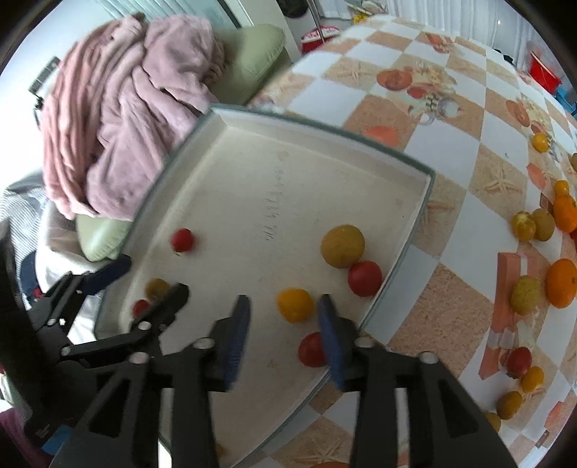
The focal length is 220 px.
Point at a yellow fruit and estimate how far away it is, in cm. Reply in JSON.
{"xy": [343, 242], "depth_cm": 12.5}
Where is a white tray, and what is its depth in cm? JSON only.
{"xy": [259, 185], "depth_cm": 17.8}
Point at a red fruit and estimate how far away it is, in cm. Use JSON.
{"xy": [365, 277], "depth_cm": 12.1}
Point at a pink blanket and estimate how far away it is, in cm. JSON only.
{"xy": [129, 93], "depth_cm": 32.6}
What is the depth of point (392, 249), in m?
0.134
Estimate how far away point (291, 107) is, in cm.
20.1
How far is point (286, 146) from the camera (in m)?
0.182
